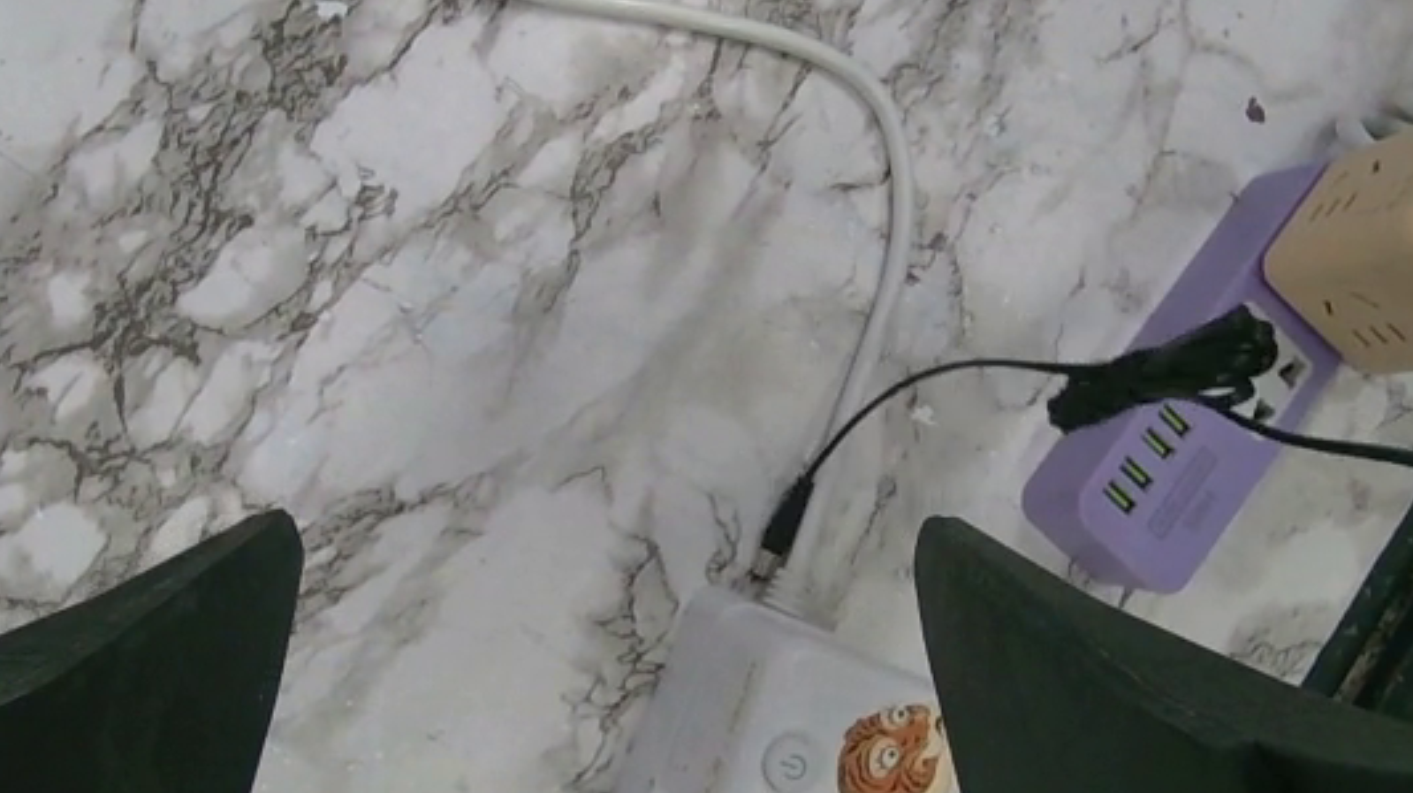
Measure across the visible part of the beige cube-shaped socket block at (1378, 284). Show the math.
Real size ≈ 7.1 cm
Endpoints: (1378, 144), (1378, 372)
Apparent size = 372 - 144 = 228 px
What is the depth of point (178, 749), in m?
0.11
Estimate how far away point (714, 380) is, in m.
0.33
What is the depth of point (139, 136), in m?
0.29
